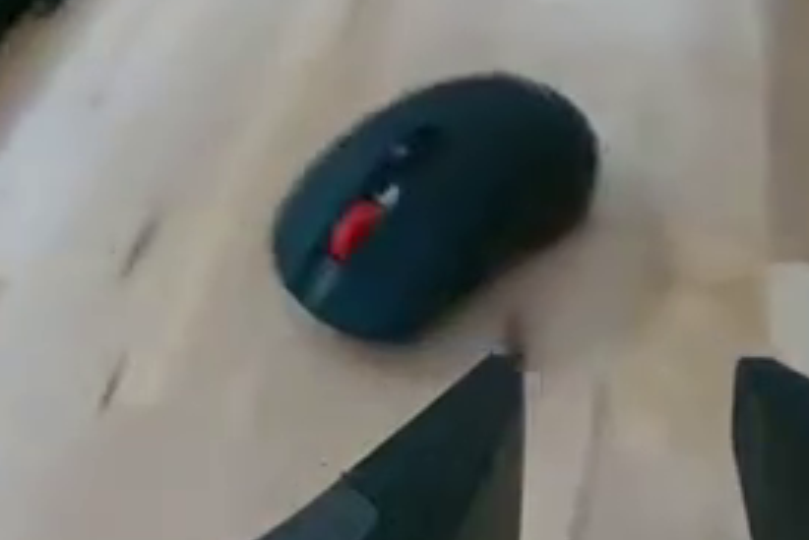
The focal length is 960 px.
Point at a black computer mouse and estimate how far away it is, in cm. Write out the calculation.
Pixel: (444, 190)
Opposite edges: (295, 294), (569, 104)
Size in pixels = sqrt((569 - 295)**2 + (294 - 104)**2) = 333 px
Real size ~ 9.5 cm
Distance = focal length * real size / size in pixels = 960 * 9.5 / 333 = 27.4 cm
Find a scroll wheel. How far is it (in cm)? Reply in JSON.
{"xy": [367, 213], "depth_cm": 25.4}
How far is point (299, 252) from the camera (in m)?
0.260
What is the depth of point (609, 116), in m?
0.325
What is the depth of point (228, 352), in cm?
26.2
